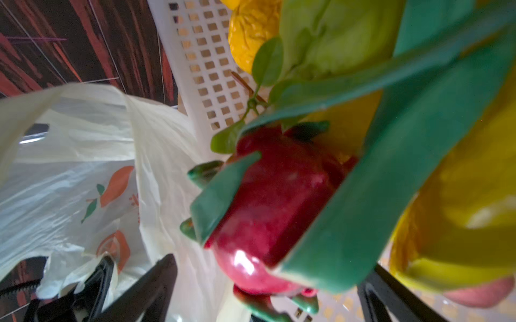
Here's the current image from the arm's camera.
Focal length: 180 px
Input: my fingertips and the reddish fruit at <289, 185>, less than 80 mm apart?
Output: yes
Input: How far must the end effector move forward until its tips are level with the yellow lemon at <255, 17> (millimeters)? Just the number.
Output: 93
